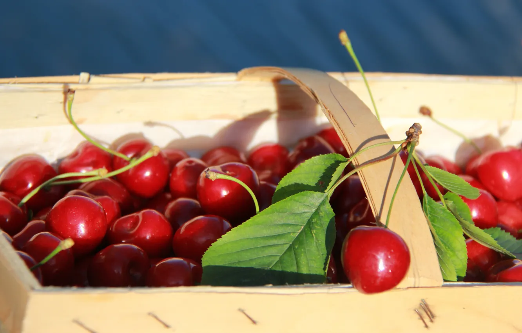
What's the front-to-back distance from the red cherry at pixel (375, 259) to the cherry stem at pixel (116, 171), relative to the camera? It's 8.1 cm deeper.
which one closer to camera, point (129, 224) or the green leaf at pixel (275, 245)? The green leaf at pixel (275, 245), by the look of it.
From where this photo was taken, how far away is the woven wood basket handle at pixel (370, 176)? Roughly 24.6 cm from the viewpoint.
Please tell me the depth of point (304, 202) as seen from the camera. Around 24.8 cm.
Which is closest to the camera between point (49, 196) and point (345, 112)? The closer one is point (345, 112).
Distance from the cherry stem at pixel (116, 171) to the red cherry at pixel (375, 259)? They're about 13.0 cm apart.
